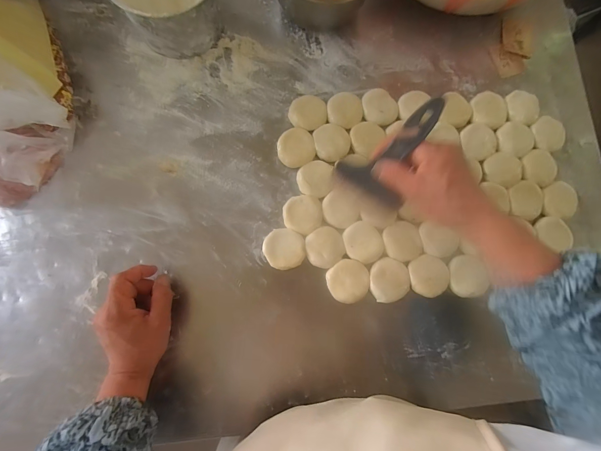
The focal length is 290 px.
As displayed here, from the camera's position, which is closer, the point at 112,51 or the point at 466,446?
the point at 466,446

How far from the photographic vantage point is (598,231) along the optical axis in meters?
0.445

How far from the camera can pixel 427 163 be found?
0.294 metres

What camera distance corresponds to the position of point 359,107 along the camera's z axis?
0.455 m

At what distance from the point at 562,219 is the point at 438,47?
34.1 cm

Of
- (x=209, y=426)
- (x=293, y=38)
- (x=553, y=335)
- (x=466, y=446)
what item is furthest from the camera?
(x=293, y=38)

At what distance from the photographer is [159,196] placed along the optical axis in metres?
0.424

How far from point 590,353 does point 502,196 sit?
0.852 ft

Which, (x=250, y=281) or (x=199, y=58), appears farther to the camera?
(x=199, y=58)

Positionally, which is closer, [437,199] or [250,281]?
[437,199]

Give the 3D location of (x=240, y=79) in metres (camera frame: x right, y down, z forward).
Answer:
(-0.097, -0.236, 0.461)

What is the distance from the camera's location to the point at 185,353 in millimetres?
397

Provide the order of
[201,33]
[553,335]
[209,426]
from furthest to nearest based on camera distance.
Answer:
[201,33] > [209,426] > [553,335]

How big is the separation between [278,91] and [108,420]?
0.480 meters

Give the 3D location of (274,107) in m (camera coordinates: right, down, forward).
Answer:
(-0.042, -0.188, 0.459)

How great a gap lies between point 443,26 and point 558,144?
0.902 feet

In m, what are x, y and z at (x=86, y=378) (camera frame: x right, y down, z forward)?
(-0.291, 0.208, 0.388)

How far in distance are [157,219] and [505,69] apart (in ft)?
2.026

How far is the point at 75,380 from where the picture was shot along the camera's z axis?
0.384 metres

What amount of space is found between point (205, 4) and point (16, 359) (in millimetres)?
548

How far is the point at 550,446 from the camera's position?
20.0 centimetres

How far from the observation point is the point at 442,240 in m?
0.416

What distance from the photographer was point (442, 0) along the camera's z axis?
1.516 feet
